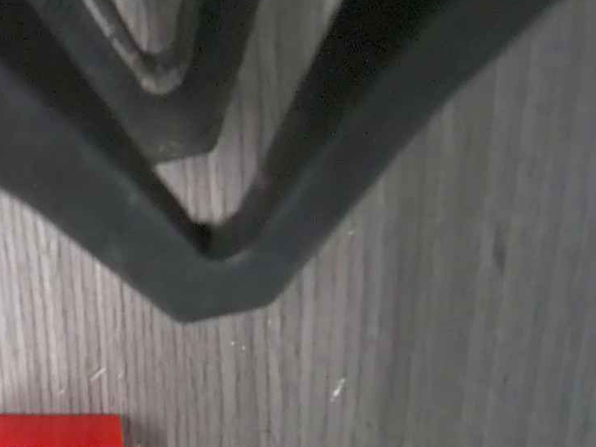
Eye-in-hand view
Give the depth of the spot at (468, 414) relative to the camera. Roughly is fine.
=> around 15 centimeters
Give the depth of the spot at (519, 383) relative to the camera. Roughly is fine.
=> around 15 centimeters
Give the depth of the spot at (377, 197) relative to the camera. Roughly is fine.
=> around 13 centimeters
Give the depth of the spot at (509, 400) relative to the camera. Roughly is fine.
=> around 15 centimeters
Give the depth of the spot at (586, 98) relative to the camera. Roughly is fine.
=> around 15 centimeters
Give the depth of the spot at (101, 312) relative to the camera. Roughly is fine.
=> around 11 centimeters
